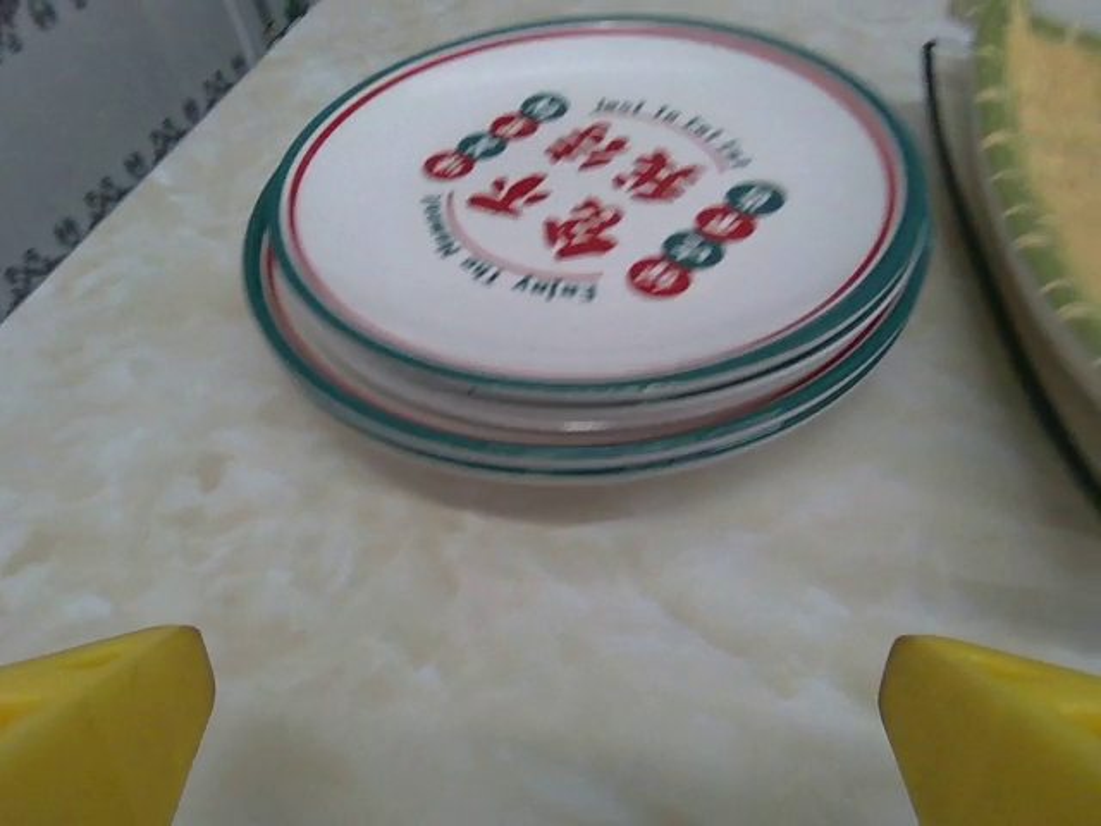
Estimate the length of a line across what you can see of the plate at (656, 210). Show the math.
Actual span ≈ 17.5 cm
Edge pixels: (272, 208), (926, 208)
Span in pixels = 926 - 272 = 654 px
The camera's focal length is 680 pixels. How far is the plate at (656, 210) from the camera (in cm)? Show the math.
Distance = focal length × actual span / span in pixels = 680 × 17.5 / 654 = 18.2 cm
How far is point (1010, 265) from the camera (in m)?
0.17
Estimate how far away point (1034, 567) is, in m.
0.15
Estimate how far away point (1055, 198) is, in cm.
17.9
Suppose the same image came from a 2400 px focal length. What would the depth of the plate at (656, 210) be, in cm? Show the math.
Distance = focal length × actual span / span in pixels = 2400 × 17.5 / 654 = 64.2 cm
